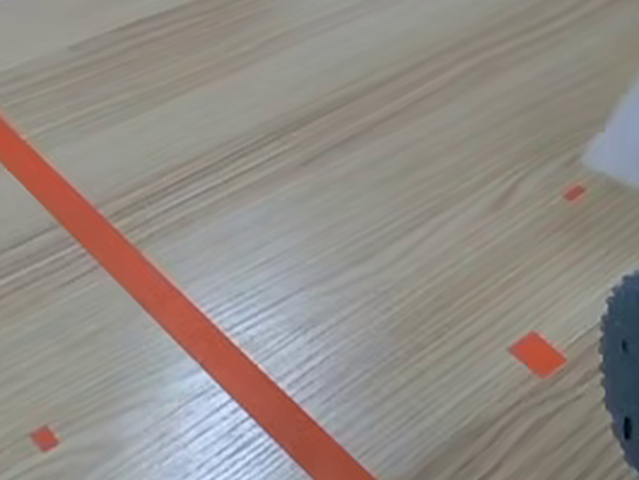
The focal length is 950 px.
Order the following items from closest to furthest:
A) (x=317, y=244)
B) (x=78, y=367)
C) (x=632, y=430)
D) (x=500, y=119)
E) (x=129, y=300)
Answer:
(x=632, y=430), (x=78, y=367), (x=129, y=300), (x=317, y=244), (x=500, y=119)

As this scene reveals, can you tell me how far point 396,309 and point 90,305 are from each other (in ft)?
0.455

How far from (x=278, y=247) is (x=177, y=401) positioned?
105mm

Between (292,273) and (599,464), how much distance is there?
15.2cm

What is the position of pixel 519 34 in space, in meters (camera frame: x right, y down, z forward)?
(0.124, -0.130, 0.636)

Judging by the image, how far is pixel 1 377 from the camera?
37.7 cm

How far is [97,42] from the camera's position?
56.2cm

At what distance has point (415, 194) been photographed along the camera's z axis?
1.660ft

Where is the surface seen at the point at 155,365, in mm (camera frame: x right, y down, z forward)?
(-70, 53, 397)

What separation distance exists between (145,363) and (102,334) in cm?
2.4

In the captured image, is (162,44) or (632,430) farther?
(162,44)

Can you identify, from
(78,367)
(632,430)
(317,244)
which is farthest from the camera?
(317,244)

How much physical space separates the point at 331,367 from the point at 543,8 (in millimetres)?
354

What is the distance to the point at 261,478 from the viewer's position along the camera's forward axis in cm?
36.6

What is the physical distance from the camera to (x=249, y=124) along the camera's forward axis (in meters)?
0.526

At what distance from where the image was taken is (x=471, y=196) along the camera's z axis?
0.511m

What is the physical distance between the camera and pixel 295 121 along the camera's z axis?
0.534 metres

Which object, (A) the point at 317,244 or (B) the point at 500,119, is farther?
(B) the point at 500,119

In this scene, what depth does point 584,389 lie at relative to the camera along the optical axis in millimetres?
428

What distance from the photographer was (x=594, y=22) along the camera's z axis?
0.658m

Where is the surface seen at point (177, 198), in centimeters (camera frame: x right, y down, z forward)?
(-7.2, -2.1, 47.4)

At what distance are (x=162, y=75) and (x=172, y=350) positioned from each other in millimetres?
204

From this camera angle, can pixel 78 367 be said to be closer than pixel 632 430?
No
